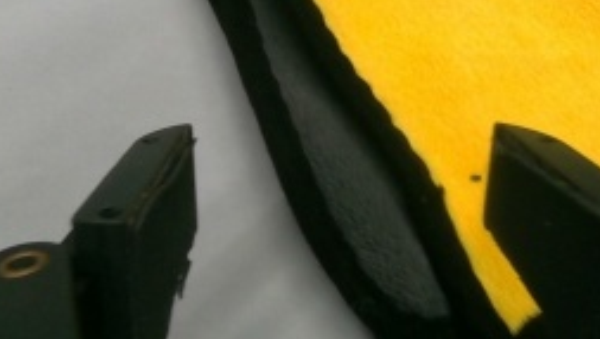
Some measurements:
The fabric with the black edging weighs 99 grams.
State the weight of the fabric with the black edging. 99 grams.
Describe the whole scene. Two dark gripper fingers reach in from the left and right over a pale grey surface. Between and beyond them lies a soft yellow cloth with black edging, and a dark grey strip of fabric shows between two black borders.
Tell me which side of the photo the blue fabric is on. There's no blue fabric; it's yellow, on the right.
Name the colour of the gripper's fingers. Black.
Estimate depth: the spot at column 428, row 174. approx. 0.141m
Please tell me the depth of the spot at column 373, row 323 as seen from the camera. approx. 0.143m
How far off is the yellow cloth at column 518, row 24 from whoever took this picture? approx. 0.174m
